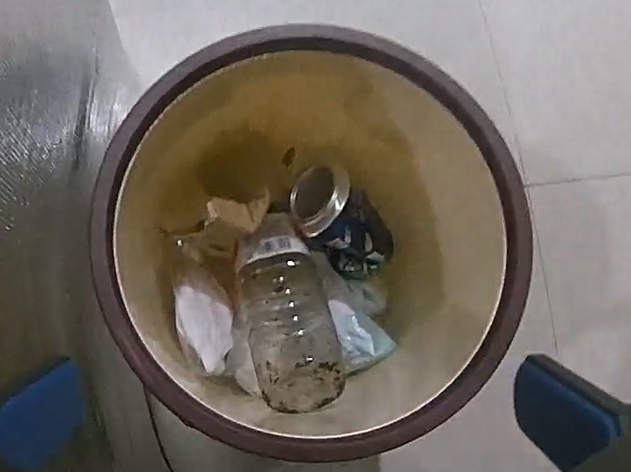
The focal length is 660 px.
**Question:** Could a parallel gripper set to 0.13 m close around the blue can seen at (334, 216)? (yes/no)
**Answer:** yes

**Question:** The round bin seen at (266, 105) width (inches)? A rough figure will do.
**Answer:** 10 in

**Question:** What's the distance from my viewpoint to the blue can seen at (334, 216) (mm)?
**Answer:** 493 mm

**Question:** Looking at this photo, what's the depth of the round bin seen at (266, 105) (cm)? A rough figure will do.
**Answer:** 44 cm

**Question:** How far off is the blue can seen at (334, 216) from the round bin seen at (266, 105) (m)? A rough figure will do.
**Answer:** 0.11 m

